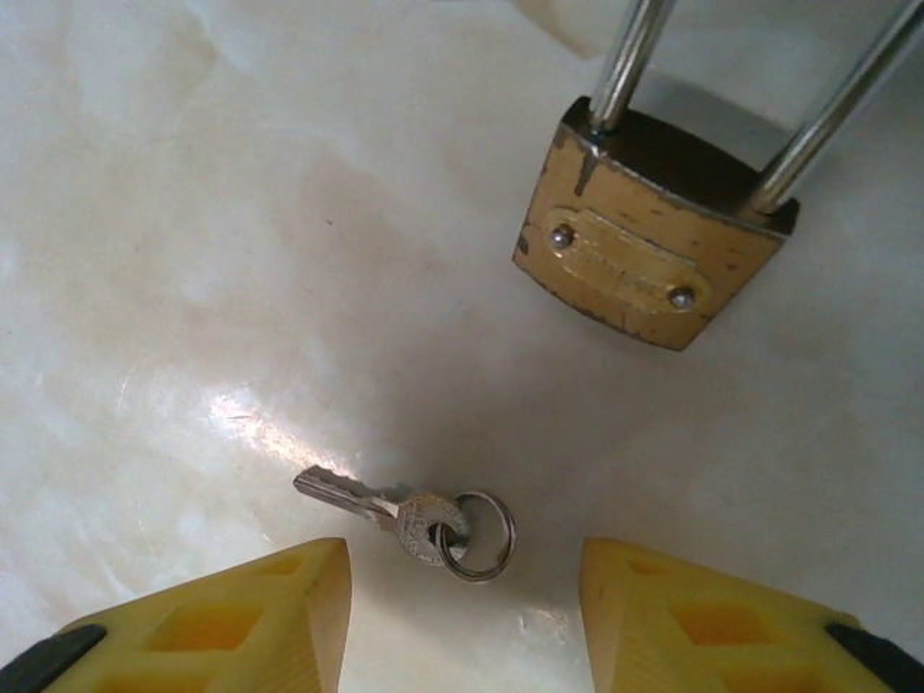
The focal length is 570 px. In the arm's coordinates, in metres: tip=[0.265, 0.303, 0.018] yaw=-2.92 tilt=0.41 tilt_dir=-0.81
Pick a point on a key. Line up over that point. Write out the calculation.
Key: pixel (378, 500)
Going straight down, the gripper lands at: (476, 544)
Error right in the image: about -0.018 m
Error up in the image: about 0.007 m
Image right, in the arm's axes = (cos(yaw), sin(yaw)) = (cos(-2.92), sin(-2.92)) = (-0.976, -0.220)
Image up, in the arm's axes = (-sin(yaw), cos(yaw)) = (0.220, -0.976)
Move = error right * image right + error up * image up = -0.018 * (-0.976, -0.220) + 0.007 * (0.220, -0.976) = (0.019, -0.003) m
Goal = tip + move = (0.265, 0.303) + (0.019, -0.003) = (0.284, 0.300) m
Distance to move = sqrt(0.019^2 + (-0.003)^2) = 0.019 m
Already lined up (within 0.02 m)? 0.019 < 0.02, so yes
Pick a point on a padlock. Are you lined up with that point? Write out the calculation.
Padlock: pixel (650, 253)
Going straight down, the gripper lands at: (476, 544)
Error right in the image: about 0.027 m
Error up in the image: about 0.049 m
Image right, in the arm's axes = (cos(yaw), sin(yaw)) = (cos(-2.92), sin(-2.92)) = (-0.976, -0.220)
Image up, in the arm's axes = (-sin(yaw), cos(yaw)) = (0.220, -0.976)
Move = error right * image right + error up * image up = 0.027 * (-0.976, -0.220) + 0.049 * (0.220, -0.976) = (-0.016, -0.054) m
Goal = tip + move = (0.265, 0.303) + (-0.016, -0.054) = (0.249, 0.249) m
Distance to move = sqrt((-0.016)^2 + (-0.054)^2) = 0.056 m
Lined up (within 0.02 m)? 0.056 >= 0.02, so no
